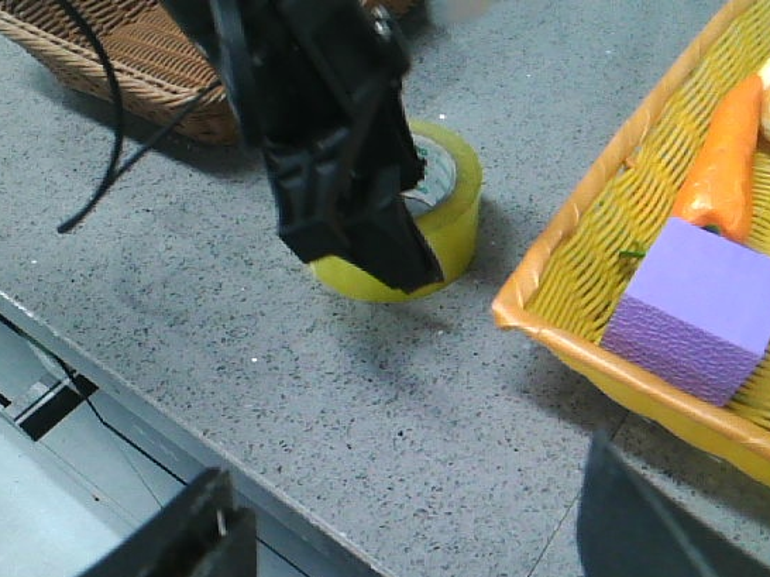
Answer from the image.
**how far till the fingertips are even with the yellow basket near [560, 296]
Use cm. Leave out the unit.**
21.8

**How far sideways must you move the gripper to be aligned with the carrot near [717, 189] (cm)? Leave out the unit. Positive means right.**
16.8

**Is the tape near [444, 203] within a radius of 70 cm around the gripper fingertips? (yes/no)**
yes

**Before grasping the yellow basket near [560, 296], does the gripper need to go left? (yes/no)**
no

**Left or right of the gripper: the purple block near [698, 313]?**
right

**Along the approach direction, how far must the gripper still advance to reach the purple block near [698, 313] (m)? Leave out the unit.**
0.178

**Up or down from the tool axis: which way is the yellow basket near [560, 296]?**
down

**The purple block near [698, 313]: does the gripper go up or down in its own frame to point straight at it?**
down

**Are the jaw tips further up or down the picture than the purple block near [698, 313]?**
down

